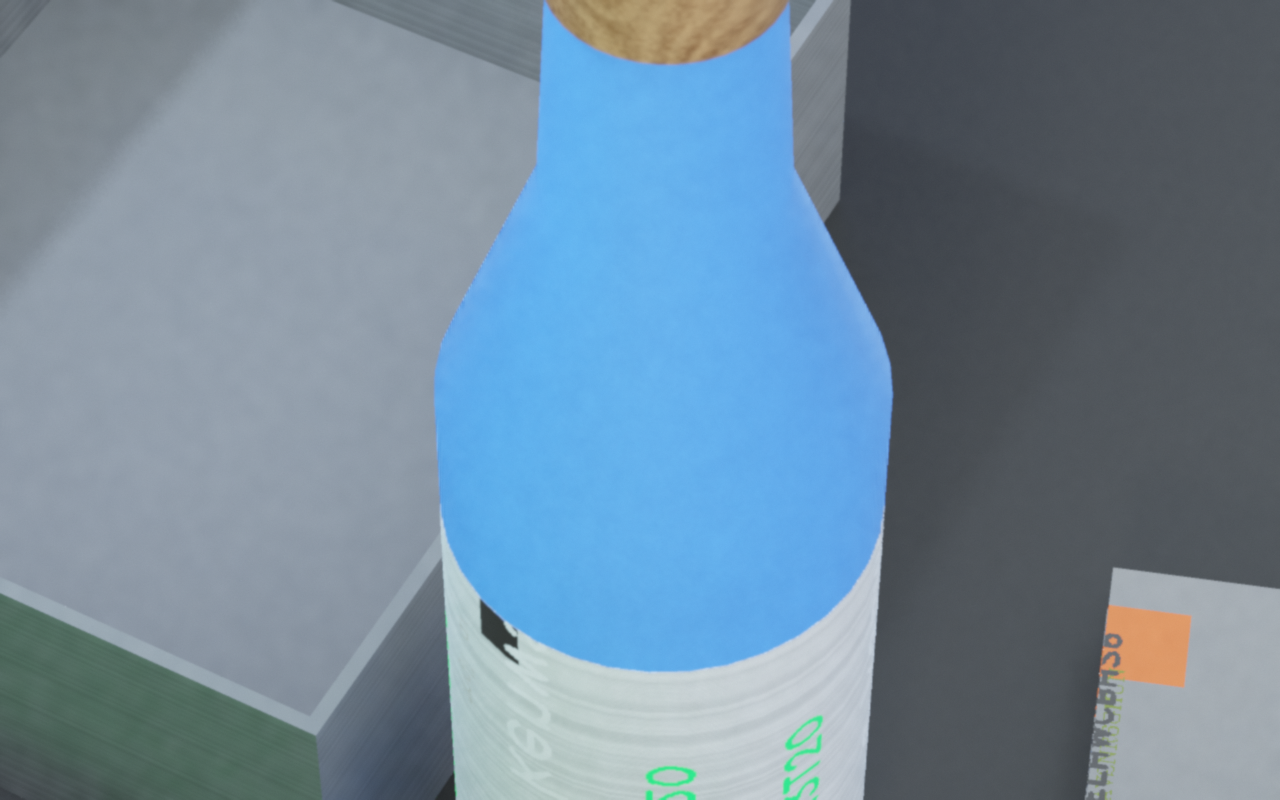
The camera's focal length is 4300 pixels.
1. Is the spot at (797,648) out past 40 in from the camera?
no
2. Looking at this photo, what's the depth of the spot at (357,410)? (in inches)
28.9
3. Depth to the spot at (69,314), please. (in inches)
29.4
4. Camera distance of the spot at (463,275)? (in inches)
29.6
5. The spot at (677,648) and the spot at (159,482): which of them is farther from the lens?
spot at (159,482)
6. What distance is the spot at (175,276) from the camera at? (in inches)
29.6
